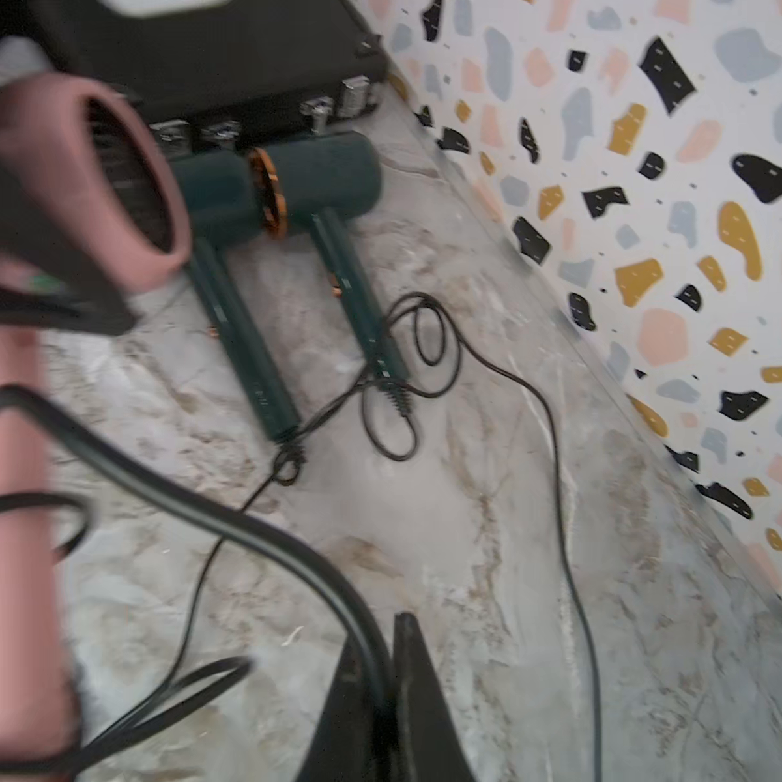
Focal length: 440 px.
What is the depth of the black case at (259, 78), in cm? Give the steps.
True size: about 27.2 cm
Edge pixels: (96, 78), (385, 78)
Size in the image = 385 - 96 = 289 px
Depth = focal length * true size / size in the image = 440 * 27.2 / 289 = 41.4 cm
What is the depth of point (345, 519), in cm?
36.5
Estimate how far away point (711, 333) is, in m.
0.42
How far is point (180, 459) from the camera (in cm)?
34.3
